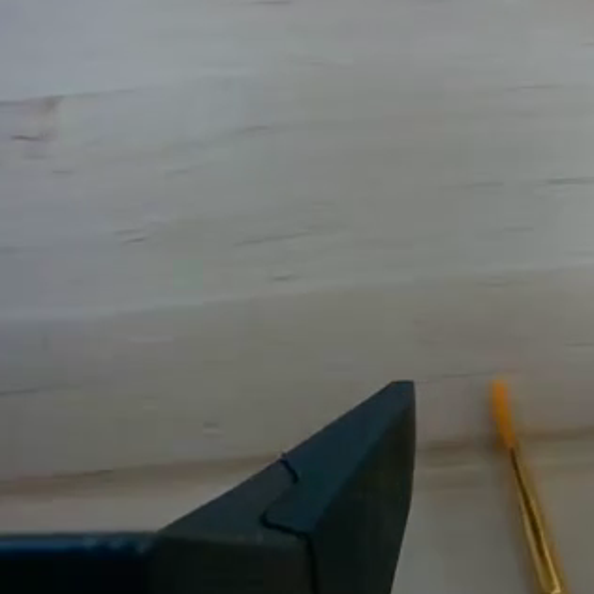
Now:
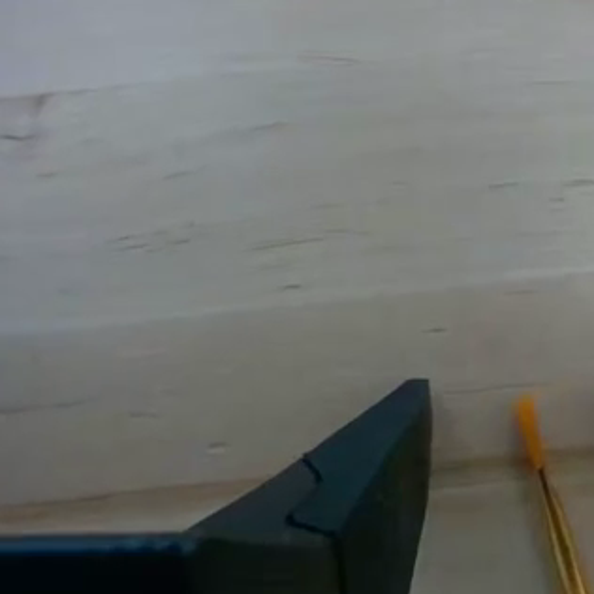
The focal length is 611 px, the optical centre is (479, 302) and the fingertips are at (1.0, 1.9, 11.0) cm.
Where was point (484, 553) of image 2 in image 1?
[459, 529]
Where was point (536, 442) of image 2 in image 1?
[508, 426]
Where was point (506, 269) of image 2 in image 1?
[484, 263]
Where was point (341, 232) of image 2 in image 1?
[329, 228]
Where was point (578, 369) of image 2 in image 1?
[551, 358]
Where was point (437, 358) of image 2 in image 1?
[419, 348]
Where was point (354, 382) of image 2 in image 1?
[341, 370]
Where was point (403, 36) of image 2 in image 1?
[389, 43]
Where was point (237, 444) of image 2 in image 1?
[232, 427]
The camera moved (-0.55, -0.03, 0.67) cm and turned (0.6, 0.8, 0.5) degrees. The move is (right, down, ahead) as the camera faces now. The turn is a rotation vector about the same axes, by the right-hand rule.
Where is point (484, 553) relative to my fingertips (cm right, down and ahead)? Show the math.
Match in image 1: (459, 529)
Lens distortion: small
With the camera's turn undone = (459, 529) rotated by (-0.6, -0.8, -0.5) degrees = (452, 537)
Shift in x = 452 - 484 = -32 px
Pixels from centre = 452 - 479 = -27 px
Depth = (focal length * move right - pixels from centre * move ahead) / shift = (611 * (-0.55) - (-27) * 0.67) / (-32) = (-336.05 - (-18.09)) / (-32) = -317.96 / (-32) = 9.9 cm
Right of the camera = (x - centre x) * depth / focal length = (484 - 479) * 9.9 / 611 = 0.1 cm
Down from the camera = (y - centre y) * depth / focal length = (553 - 302) * 9.9 / 611 = 4.1 cm
Offset = (right, down, depth) - fingertips = (0.1, 4.1, 9.9) - (1.0, 1.9, 11.0) = (-0.9, 2.2, -1.1) cm
Between the fingers? maybe
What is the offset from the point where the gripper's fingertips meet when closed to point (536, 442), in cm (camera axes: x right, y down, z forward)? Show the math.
Match in image 1: (508, 426)
Lens distortion: small
With the camera's turn undone = (508, 426) rotated by (-0.6, -0.8, -0.5) degrees = (501, 432)
Shift in x = 501 - 536 = -35 px
Pixels from centre = 501 - 479 = 22 px
Depth = (focal length * move right - pixels from centre * move ahead) / shift = (611 * (-0.55) - 22 * 0.67) / (-35) = (-336.05 - 14.74) / (-35) = -350.79 / (-35) = 10.0 cm
Right of the camera = (x - centre x) * depth / focal length = (536 - 479) * 10.0 / 611 = 0.9 cm
Down from the camera = (y - centre y) * depth / focal length = (442 - 302) * 10.0 / 611 = 2.3 cm
Offset = (right, down, depth) - fingertips = (0.9, 2.3, 10.0) - (1.0, 1.9, 11.0) = (-0.1, 0.4, -1.0) cm
Between the fingers? yes
